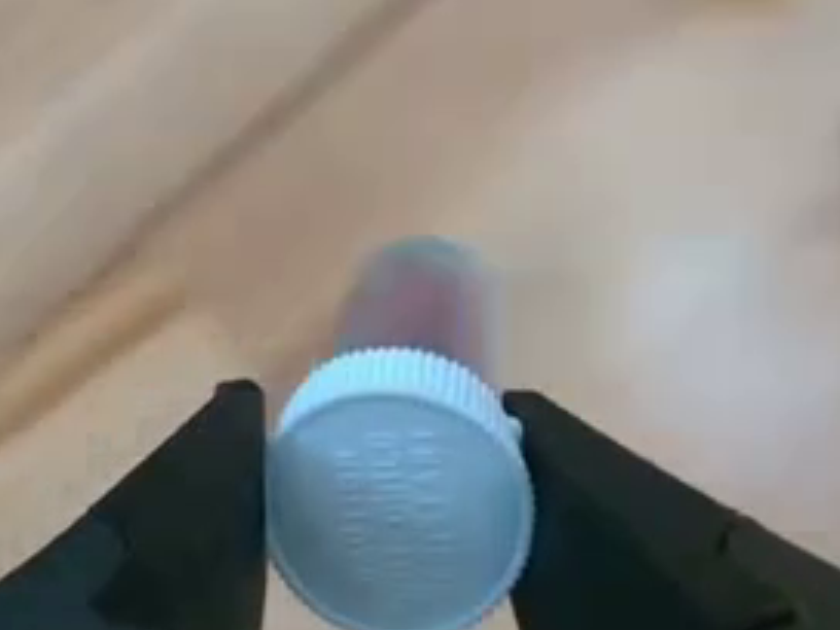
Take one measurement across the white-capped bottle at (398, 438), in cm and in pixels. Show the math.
True size: about 2.3 cm
Edge pixels: (270, 438), (523, 438)
Size in pixels = 523 - 270 = 253 px
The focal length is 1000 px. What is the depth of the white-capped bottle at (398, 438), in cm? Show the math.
Distance = focal length * true size / size in pixels = 1000 * 2.3 / 253 = 9.1 cm
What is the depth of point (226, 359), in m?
0.263
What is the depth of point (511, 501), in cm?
8.9
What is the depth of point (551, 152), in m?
0.250
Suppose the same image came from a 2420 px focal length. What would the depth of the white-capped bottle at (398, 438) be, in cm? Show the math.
Distance = focal length * true size / size in pixels = 2420 * 2.3 / 253 = 22.0 cm
